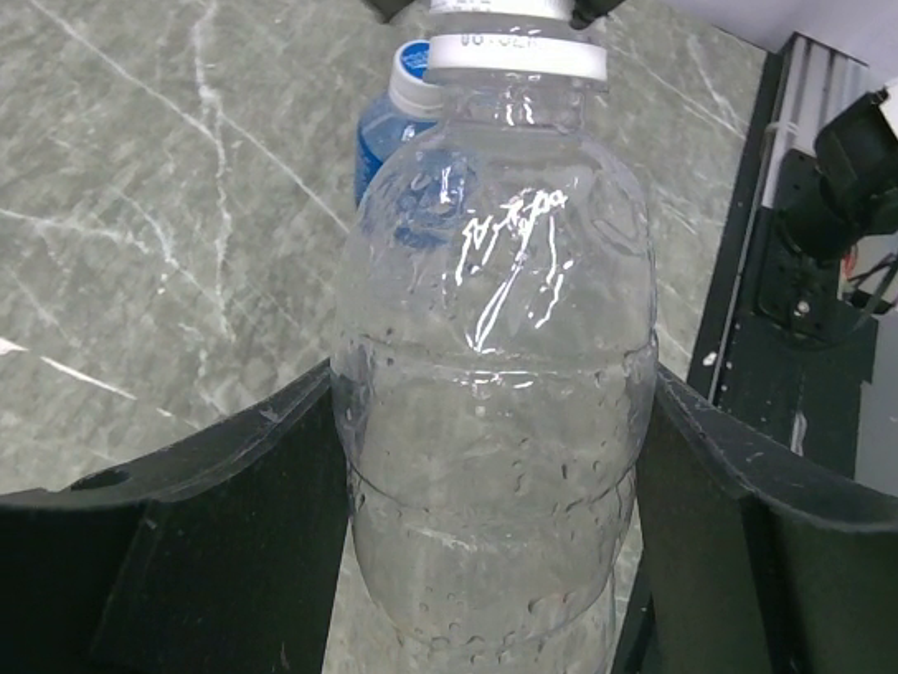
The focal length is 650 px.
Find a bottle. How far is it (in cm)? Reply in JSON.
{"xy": [492, 360], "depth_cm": 9.6}
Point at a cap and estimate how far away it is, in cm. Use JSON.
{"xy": [420, 98], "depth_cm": 29.7}
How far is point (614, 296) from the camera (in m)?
0.107
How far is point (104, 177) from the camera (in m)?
0.456
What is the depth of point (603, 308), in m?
0.105
